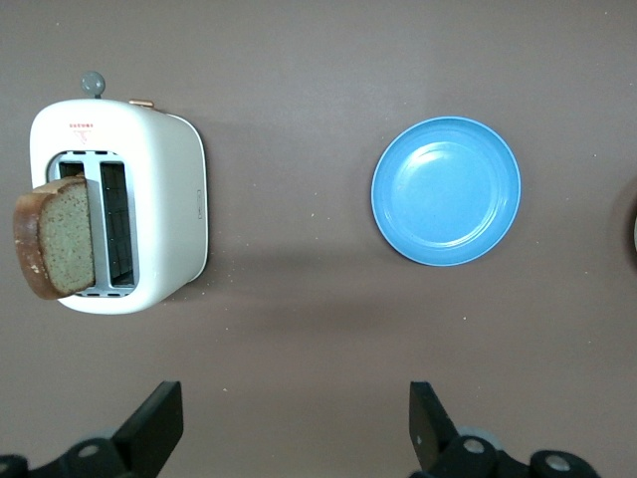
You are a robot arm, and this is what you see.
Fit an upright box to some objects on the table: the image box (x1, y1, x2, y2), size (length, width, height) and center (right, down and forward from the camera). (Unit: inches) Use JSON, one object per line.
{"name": "blue plate", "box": [371, 117, 521, 266], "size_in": [7.7, 7.6, 0.7], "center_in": [6.8, -2.4, 20.8]}

